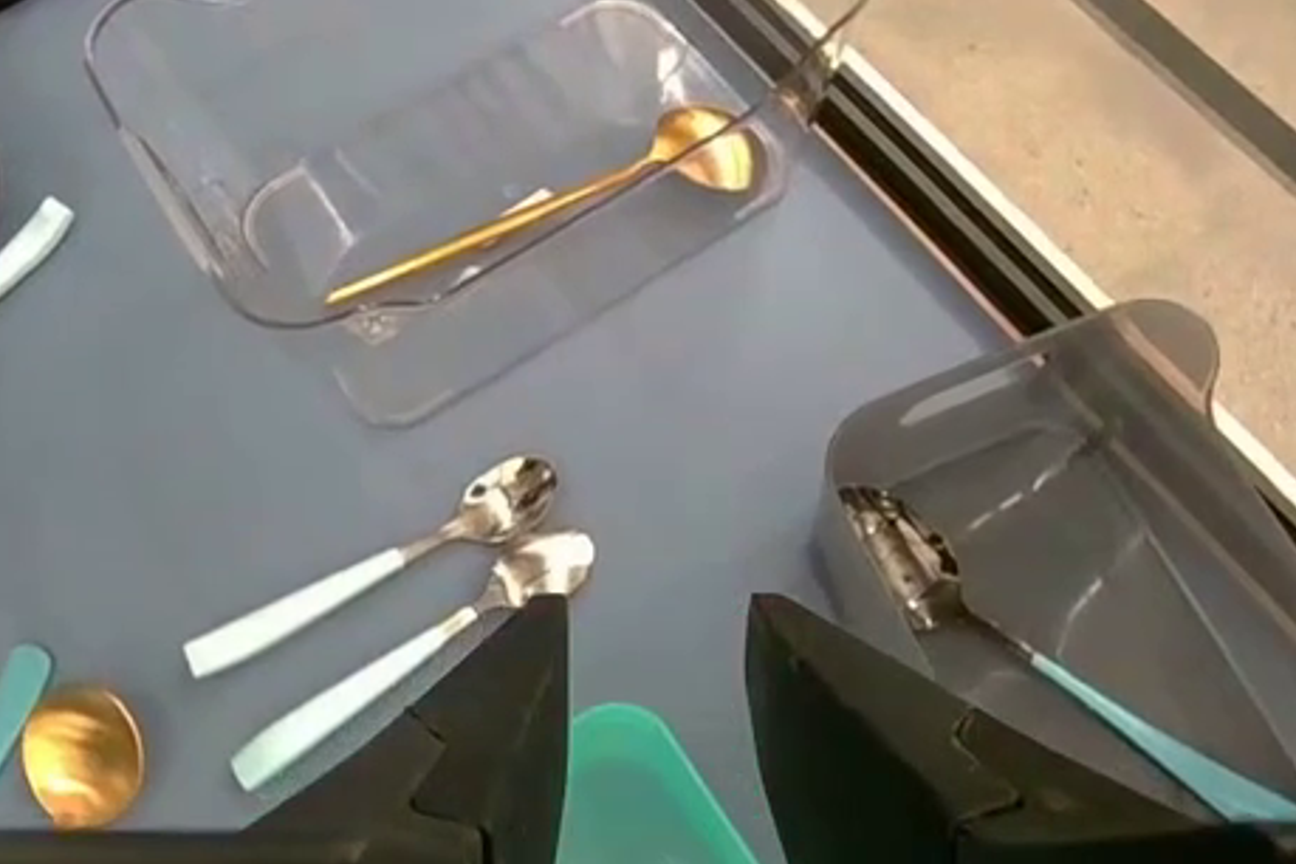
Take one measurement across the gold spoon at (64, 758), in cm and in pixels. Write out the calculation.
Physical size: about 4.5 cm
Opposite edges: (21, 758), (142, 758)
Size in the image = 142 - 21 = 121 px
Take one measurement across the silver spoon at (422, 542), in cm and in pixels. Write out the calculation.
Physical size: about 15.5 cm
Opposite edges: (188, 660), (554, 477)
Size in the image = sqrt((554 - 188)^2 + (660 - 477)^2) = 409 px
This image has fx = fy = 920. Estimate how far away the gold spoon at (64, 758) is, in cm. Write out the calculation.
Distance from the camera = focal length * physical size / size in the image = 920 * 4.5 / 121 = 34.2 cm
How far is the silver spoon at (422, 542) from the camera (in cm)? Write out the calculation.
Distance from the camera = focal length * physical size / size in the image = 920 * 15.5 / 409 = 34.9 cm
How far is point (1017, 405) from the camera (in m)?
0.339
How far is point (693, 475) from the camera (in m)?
0.372
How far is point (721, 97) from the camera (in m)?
0.432
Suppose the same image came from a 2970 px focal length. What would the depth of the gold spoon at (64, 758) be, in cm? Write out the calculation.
Distance from the camera = focal length * physical size / size in the image = 2970 * 4.5 / 121 = 110.5 cm
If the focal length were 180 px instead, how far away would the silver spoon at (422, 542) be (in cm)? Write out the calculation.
Distance from the camera = focal length * physical size / size in the image = 180 * 15.5 / 409 = 6.8 cm
